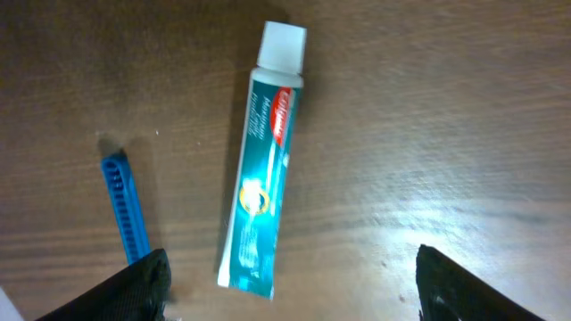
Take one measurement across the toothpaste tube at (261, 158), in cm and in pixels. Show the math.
Actual size: about 2.1 cm
Endpoints: (241, 156), (287, 162)
Size in pixels = sqrt((287 - 241)^2 + (162 - 156)^2) = 46 px
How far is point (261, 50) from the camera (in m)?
0.117
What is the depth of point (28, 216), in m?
0.171
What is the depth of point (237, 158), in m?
0.152
